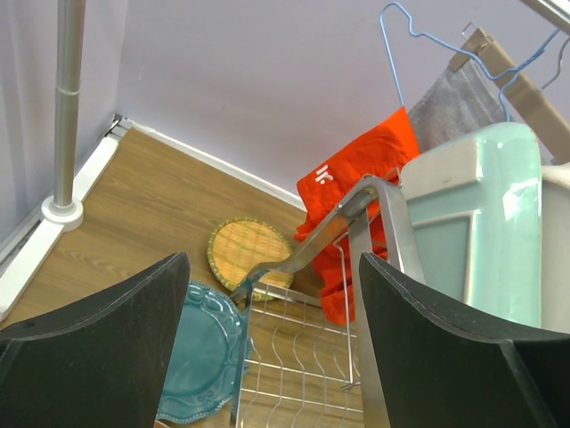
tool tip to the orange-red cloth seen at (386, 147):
41cm.
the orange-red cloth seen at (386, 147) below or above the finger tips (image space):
Above.
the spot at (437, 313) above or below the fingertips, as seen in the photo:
Below.
